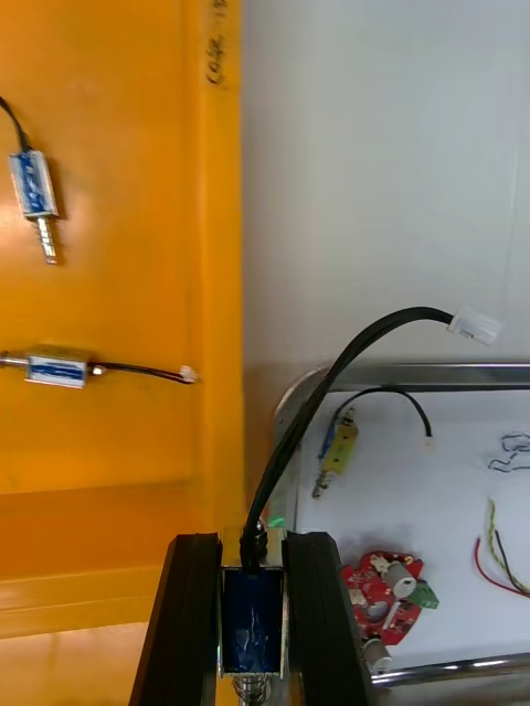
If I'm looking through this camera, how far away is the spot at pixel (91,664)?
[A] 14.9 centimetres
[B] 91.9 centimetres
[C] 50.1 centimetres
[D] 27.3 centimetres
D
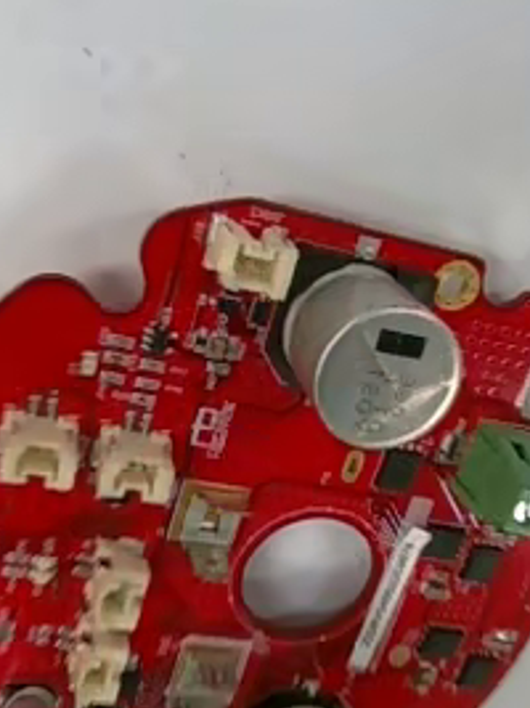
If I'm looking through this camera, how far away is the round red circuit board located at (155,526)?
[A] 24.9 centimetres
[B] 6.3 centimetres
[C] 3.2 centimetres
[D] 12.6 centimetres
D
